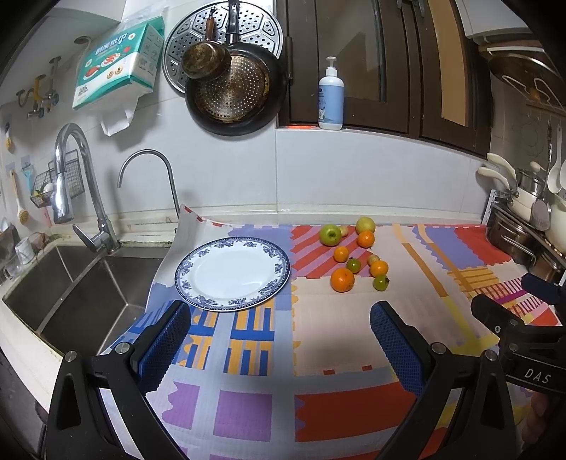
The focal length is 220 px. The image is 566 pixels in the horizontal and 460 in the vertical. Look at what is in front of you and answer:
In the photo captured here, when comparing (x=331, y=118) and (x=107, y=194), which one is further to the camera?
(x=107, y=194)

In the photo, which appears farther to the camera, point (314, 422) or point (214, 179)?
point (214, 179)

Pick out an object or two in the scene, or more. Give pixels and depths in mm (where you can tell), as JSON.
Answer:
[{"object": "blue-rimmed white plate", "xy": [192, 269], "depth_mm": 400}, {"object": "sink", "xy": [45, 289]}]

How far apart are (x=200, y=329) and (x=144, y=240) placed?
0.381 m

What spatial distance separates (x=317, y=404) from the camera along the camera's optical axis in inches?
7.51

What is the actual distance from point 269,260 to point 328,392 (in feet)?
0.887

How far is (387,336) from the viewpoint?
0.279 ft

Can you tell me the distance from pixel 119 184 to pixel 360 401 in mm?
511

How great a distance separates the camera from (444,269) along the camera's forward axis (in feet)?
1.262

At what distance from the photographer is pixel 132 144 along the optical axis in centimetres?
44.6

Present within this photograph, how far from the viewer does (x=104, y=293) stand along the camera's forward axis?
0.470 meters

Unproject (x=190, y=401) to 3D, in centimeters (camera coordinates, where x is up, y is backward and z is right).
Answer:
(-18.8, -18.7, -10.6)

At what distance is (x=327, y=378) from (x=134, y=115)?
2.257 feet

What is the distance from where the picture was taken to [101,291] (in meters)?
0.460

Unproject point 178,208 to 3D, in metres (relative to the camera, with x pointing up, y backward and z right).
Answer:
(0.071, -0.448, -0.230)

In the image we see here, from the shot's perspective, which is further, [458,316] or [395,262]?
[395,262]

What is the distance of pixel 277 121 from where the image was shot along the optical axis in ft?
1.519

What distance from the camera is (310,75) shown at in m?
0.426
